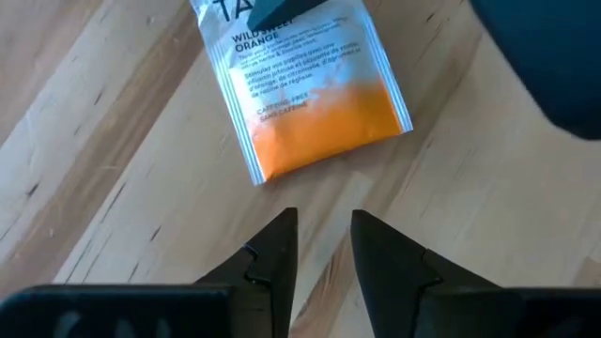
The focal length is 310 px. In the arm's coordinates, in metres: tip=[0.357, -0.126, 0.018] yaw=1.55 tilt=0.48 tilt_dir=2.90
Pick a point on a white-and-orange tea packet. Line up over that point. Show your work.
White-and-orange tea packet: at (310, 89)
Going straight down, the gripper lands at: (324, 223)
Error right in the image ≈ -0.007 m
Error up in the image ≈ 0.050 m
Image right, in the arm's axes = (cos(yaw), sin(yaw)) = (cos(1.55), sin(1.55)) = (0.021, 1.000)
Image up, in the arm's axes = (-sin(yaw), cos(yaw)) = (-1.000, 0.021)
Move = error right × image right + error up × image up = -0.007 × (0.021, 1.000) + 0.050 × (-1.000, 0.021) = (-0.050, -0.006) m
Target = tip + move = (0.357, -0.126) + (-0.050, -0.006) = (0.307, -0.132) m
Length of the move = √((-0.050)² + (-0.006)²) = 0.050 m
Already lined up (within 0.02 m)? 0.050 ≥ 0.02, so no
